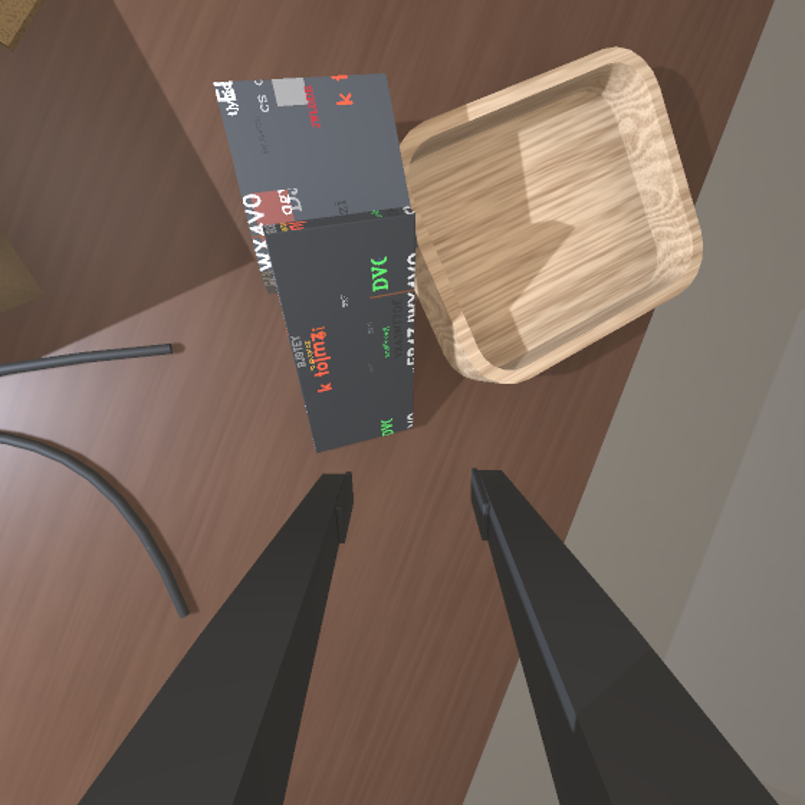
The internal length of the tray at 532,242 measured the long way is 182 mm.
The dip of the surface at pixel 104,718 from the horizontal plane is 0 degrees.
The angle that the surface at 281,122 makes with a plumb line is 90 degrees.
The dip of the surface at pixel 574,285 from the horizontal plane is 0 degrees.
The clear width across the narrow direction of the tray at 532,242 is 148 mm.
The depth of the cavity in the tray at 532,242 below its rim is 30 mm.
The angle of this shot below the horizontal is 74 degrees.
